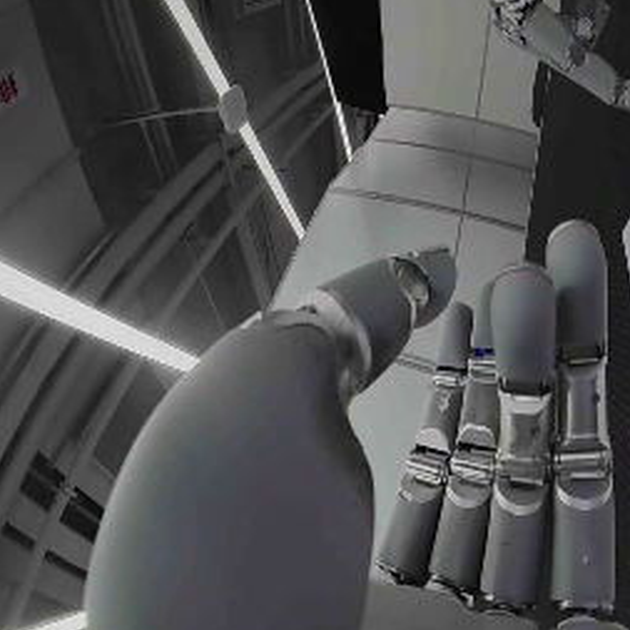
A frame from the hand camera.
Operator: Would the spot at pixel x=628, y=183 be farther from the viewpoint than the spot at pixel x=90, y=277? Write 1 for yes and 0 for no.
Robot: 0
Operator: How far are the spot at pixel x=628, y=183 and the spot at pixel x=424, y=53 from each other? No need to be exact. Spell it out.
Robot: One hundred eighty-nine centimetres
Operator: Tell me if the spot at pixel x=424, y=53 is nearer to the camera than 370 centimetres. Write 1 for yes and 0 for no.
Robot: 1
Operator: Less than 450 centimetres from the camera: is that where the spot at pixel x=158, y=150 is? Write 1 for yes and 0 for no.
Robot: 1
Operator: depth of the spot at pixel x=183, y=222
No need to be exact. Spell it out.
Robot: Two hundred seventeen centimetres
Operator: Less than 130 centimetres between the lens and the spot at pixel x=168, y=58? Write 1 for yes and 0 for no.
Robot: 0
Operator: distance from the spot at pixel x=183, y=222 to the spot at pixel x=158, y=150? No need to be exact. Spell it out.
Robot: Sixty-three centimetres
